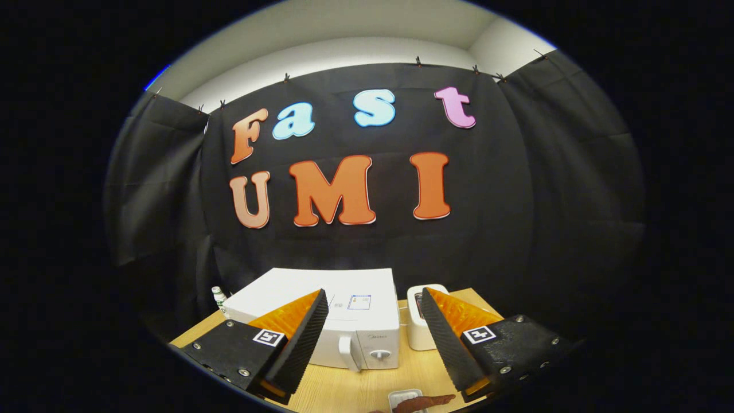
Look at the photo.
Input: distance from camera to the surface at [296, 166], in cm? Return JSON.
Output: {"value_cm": 74.1}
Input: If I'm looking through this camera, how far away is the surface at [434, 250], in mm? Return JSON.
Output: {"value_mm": 743}
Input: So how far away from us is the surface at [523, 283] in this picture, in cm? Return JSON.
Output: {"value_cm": 72.2}
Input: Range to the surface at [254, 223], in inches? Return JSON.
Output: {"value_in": 31.6}
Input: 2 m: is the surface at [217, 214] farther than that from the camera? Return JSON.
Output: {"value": false}
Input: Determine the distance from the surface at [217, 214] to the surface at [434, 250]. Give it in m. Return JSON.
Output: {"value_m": 1.185}
